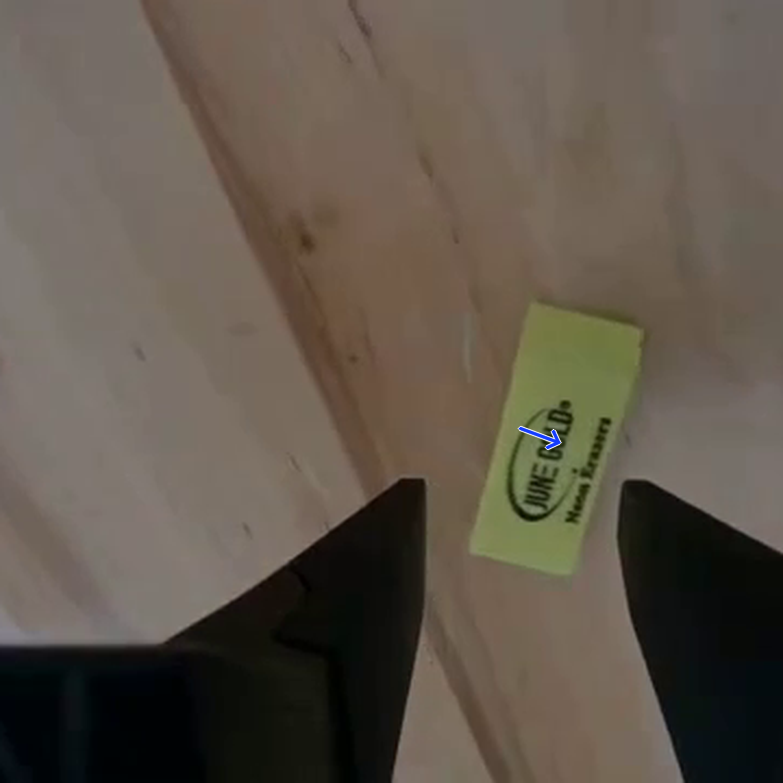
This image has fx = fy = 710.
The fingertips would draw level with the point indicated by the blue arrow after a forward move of two centimetres.
